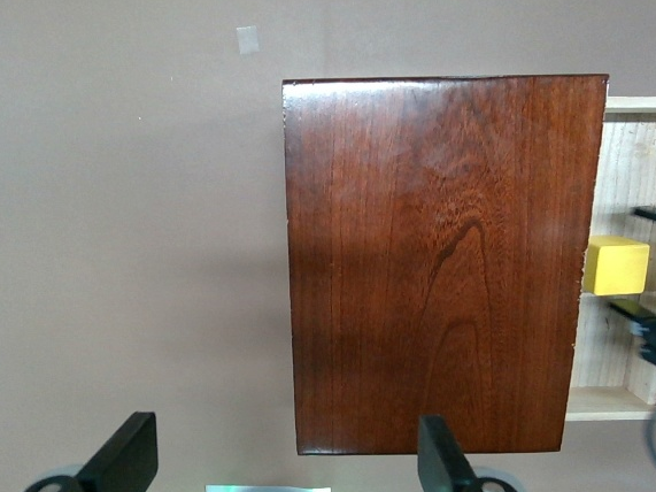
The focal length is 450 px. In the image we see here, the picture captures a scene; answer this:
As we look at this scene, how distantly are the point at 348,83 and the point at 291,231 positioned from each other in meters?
0.128

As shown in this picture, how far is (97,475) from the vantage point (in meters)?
0.111

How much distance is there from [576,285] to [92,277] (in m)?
0.581

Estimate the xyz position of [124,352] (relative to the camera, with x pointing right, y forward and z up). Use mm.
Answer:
(-292, 625, -153)

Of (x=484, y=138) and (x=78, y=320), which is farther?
(x=78, y=320)

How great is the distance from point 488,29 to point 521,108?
0.780 feet

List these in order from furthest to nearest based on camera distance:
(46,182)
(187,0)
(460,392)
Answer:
(46,182), (187,0), (460,392)

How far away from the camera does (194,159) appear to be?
570 mm

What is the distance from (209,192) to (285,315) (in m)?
0.195

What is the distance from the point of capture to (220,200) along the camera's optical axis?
581mm

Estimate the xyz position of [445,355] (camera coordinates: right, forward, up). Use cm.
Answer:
(10.6, 40.5, -10.0)

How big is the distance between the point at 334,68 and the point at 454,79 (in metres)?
0.229

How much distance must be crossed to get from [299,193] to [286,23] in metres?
0.277

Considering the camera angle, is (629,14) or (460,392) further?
(629,14)

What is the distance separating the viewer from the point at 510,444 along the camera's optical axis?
0.424 metres

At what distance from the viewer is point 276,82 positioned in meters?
0.551

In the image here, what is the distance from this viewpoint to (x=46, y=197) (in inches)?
22.73

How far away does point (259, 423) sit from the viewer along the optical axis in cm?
65.2

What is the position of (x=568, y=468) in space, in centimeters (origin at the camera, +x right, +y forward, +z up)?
(36.6, 67.3, -33.9)

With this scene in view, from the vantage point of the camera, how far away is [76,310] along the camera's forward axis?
0.612 metres

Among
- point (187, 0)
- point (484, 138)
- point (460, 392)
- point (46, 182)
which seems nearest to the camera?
point (484, 138)

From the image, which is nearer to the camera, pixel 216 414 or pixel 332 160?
pixel 332 160

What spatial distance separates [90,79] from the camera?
54.7cm
